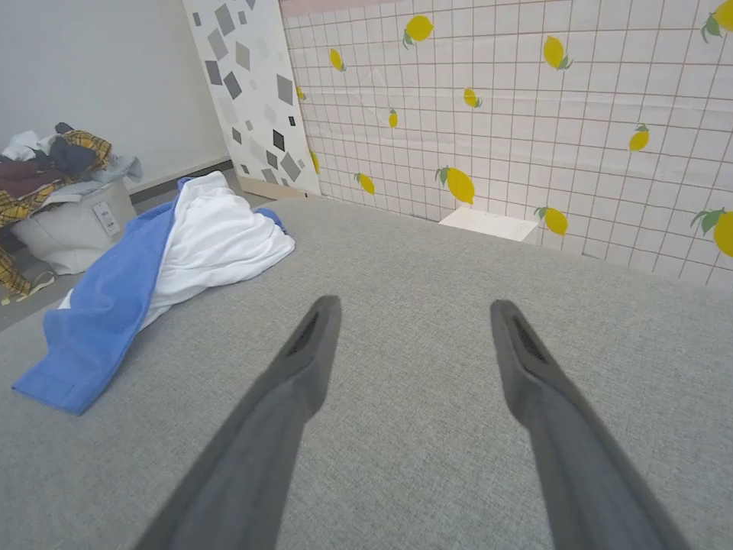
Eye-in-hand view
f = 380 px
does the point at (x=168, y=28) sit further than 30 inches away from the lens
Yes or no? yes
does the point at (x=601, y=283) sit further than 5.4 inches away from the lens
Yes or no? yes
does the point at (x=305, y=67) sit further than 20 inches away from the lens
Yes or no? yes
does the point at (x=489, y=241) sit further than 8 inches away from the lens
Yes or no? yes
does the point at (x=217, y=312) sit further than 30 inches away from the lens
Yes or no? no
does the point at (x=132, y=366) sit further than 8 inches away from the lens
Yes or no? yes
